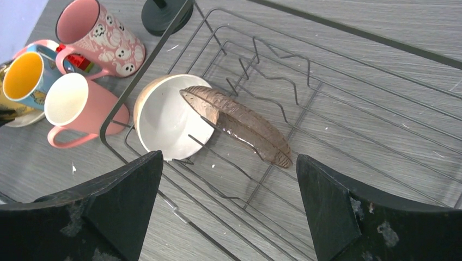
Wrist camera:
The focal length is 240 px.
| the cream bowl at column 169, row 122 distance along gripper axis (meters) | 0.144 |
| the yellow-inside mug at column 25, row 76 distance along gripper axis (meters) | 0.238 |
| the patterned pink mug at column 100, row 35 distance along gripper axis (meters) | 0.260 |
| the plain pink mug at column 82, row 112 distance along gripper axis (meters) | 0.149 |
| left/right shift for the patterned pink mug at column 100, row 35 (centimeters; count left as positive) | 20.1 |
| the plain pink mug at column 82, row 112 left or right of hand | left |
